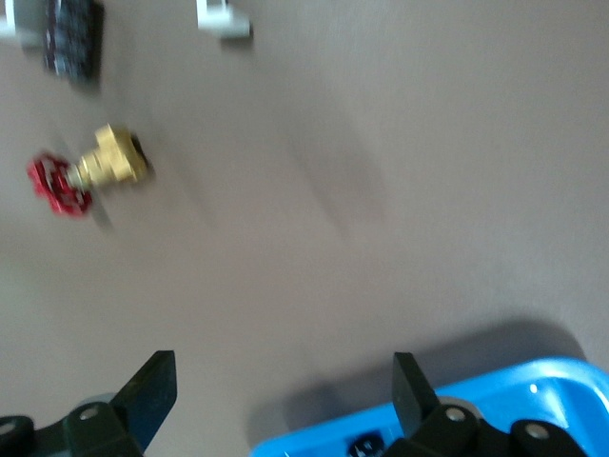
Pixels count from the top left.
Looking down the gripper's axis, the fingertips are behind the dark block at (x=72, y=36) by 11.3 cm.
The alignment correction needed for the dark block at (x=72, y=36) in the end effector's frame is 15.7 cm to the left and 19.2 cm up.
